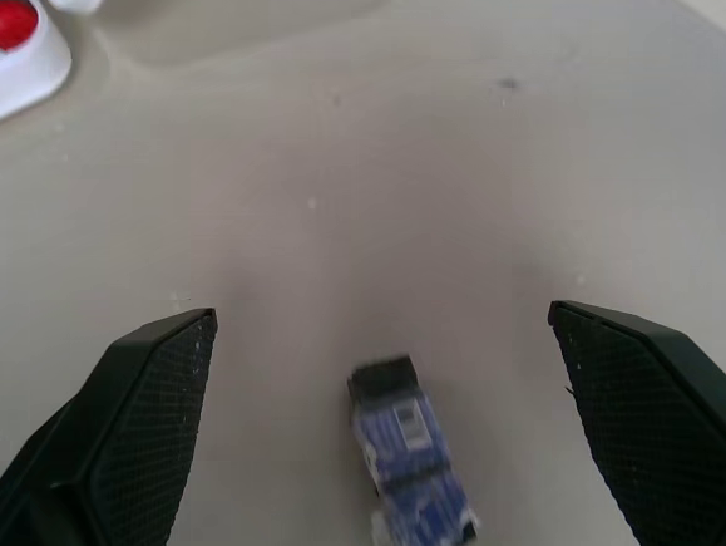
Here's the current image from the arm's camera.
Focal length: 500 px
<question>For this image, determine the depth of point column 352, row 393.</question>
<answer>0.117m</answer>
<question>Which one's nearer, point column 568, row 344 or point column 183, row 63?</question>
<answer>point column 568, row 344</answer>
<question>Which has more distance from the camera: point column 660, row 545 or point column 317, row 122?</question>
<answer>point column 317, row 122</answer>
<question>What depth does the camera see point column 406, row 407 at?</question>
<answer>0.113m</answer>
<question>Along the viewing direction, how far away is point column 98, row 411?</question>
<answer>0.060m</answer>
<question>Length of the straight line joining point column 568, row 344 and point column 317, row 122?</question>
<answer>0.106m</answer>
